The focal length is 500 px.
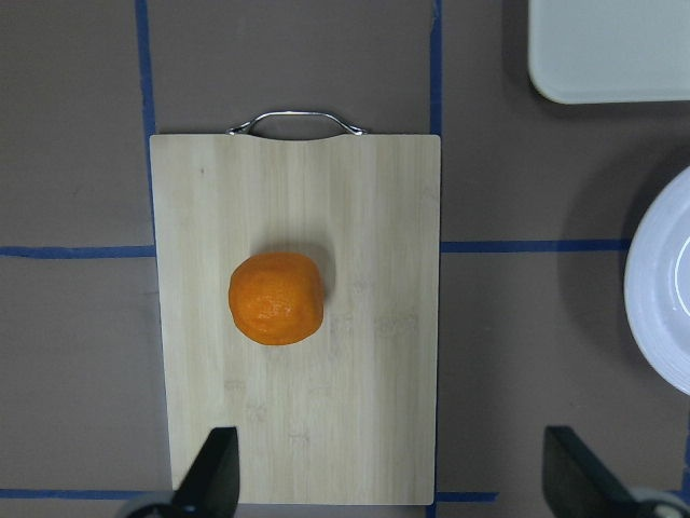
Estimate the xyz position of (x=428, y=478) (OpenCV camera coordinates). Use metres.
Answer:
(0.067, 0.188, 0.426)

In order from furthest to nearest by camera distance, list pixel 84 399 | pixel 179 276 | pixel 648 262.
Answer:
pixel 84 399 → pixel 179 276 → pixel 648 262

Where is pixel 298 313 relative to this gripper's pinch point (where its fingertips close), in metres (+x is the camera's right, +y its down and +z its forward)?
(-0.047, -0.021, 0.181)

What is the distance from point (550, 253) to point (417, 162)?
0.12m

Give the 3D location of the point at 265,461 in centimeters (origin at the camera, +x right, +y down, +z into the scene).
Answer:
(-7.2, 17.4, 42.8)

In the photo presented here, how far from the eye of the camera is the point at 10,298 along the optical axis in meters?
0.43

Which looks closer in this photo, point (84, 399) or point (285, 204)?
point (285, 204)

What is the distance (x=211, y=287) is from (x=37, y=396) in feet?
0.66

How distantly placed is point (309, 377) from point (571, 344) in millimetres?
212

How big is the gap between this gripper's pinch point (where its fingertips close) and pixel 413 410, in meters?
0.27

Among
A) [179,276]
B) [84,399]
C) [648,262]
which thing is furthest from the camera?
[84,399]

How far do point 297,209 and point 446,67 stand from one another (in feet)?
0.51

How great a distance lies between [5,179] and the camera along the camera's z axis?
1.355 feet

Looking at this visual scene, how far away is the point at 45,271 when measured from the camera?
16.68 inches

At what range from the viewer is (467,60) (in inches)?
14.39

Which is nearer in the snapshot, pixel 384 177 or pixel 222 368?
pixel 384 177

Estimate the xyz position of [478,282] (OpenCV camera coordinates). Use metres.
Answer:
(0.100, 0.019, 0.390)

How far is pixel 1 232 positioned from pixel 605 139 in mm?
491

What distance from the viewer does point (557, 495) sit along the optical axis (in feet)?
0.45

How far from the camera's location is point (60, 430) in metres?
0.45

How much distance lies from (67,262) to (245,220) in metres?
0.16

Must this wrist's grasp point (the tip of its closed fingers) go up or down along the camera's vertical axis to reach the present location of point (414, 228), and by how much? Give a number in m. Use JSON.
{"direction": "up", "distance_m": 0.082}

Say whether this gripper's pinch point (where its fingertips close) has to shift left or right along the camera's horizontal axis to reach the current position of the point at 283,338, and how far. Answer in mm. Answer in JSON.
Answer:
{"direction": "left", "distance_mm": 59}

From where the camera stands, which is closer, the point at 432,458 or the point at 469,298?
the point at 469,298

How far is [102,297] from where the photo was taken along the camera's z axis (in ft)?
1.40

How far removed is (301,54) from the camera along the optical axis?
385 millimetres

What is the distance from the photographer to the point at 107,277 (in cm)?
42.3
